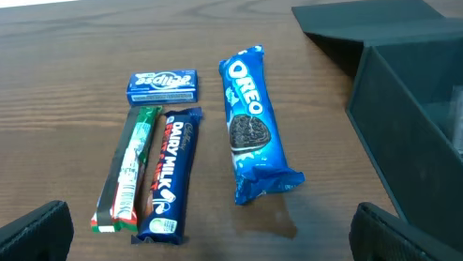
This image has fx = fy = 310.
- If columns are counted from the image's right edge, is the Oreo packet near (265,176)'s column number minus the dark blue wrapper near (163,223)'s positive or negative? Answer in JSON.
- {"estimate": "negative"}
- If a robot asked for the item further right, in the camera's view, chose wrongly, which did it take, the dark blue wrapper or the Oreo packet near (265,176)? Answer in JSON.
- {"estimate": "the dark blue wrapper"}
